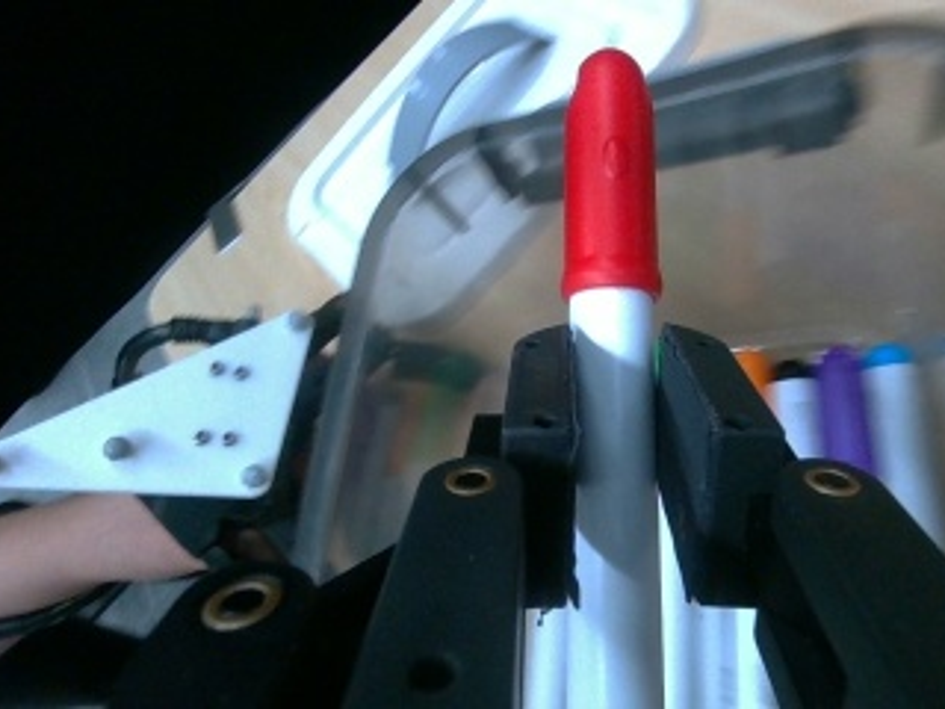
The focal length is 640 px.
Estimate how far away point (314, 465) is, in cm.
16.0
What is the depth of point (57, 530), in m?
0.267
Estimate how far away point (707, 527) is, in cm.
7.6
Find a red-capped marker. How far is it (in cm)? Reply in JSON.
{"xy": [609, 190], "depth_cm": 10.7}
